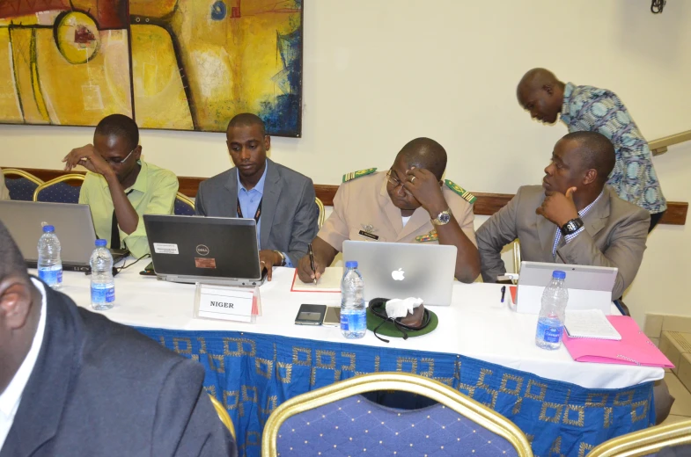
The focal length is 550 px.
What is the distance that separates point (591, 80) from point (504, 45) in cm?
59

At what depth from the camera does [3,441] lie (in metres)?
0.82

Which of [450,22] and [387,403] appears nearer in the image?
[387,403]

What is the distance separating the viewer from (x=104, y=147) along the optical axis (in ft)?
8.91

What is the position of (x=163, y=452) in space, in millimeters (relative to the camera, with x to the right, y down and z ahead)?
(-271, 333, 816)

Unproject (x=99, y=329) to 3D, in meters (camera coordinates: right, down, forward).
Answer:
(-0.40, 0.16, 0.89)

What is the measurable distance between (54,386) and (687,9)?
385cm

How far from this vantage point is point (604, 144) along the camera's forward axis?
7.63ft

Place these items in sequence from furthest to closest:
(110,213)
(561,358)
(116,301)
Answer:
(110,213)
(116,301)
(561,358)

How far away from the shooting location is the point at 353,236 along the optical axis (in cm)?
254

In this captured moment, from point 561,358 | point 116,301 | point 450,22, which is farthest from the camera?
point 450,22

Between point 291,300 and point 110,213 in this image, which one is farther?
point 110,213

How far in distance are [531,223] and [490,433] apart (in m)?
1.51

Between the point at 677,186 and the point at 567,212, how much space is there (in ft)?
5.83

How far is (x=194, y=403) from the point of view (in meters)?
0.85

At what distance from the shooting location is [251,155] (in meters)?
2.71

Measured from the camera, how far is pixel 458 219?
2.46 m

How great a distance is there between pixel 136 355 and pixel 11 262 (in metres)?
0.23

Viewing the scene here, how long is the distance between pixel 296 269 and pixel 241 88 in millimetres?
1843

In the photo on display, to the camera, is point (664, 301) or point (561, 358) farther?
point (664, 301)

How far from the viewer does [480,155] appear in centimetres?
369

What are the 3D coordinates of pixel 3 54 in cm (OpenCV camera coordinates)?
(-253, -129, 406)

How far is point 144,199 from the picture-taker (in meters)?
2.83
